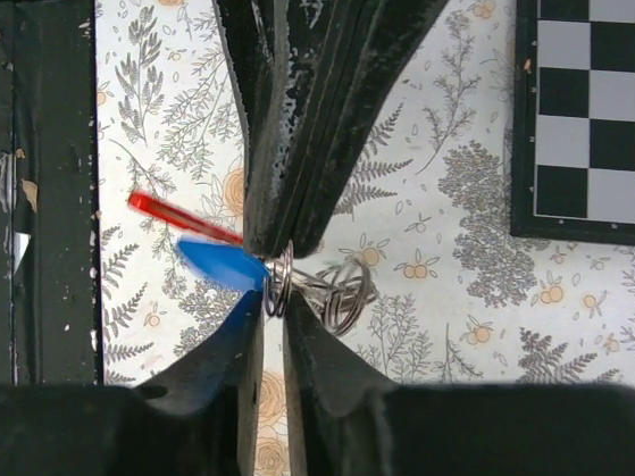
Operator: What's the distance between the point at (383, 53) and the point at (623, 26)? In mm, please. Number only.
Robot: 363
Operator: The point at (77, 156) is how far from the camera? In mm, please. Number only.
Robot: 354
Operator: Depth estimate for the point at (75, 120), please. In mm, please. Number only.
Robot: 357
